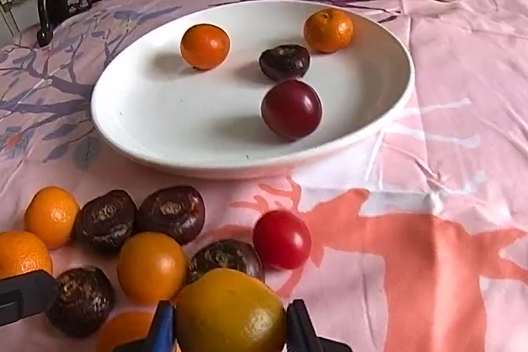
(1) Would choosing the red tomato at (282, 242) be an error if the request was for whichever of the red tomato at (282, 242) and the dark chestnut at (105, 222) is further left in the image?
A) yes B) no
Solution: A
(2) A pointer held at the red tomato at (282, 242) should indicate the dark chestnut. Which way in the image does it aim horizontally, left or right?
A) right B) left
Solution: B
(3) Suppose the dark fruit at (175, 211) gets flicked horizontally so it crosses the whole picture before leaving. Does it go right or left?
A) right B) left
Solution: A
